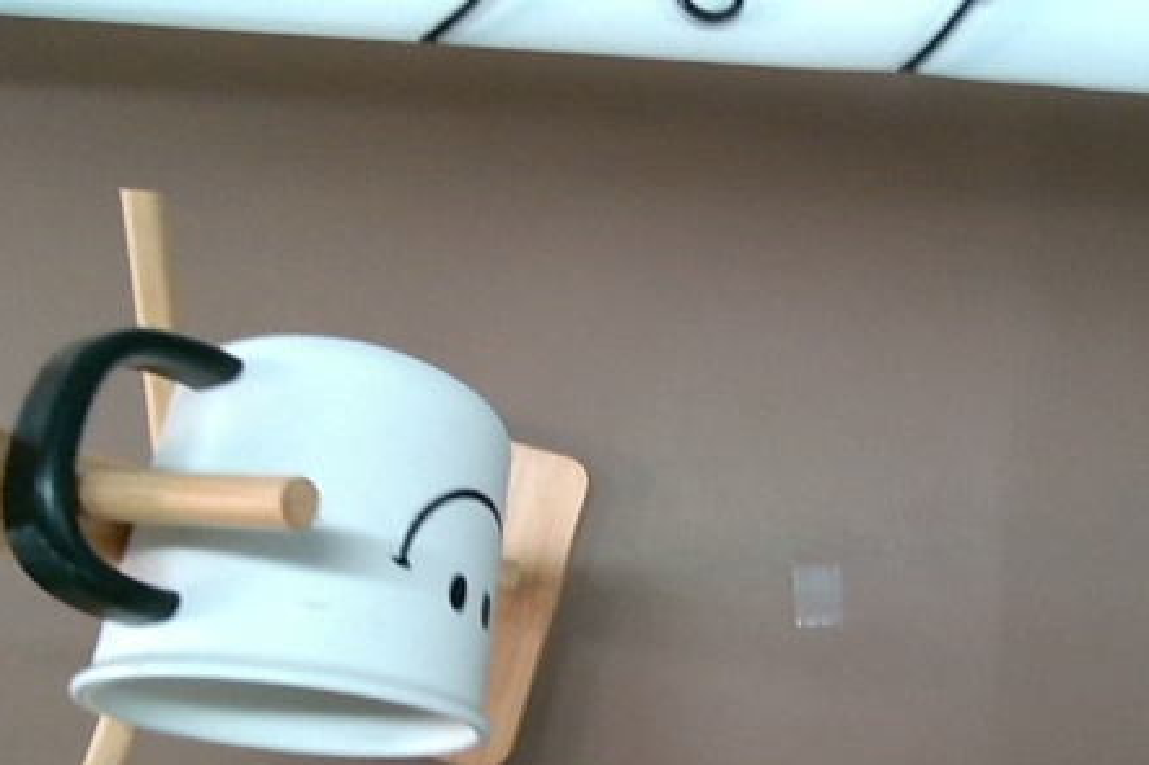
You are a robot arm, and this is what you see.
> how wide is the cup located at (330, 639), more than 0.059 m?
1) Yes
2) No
1
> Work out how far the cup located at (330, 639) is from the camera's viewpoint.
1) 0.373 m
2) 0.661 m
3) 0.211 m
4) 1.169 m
3
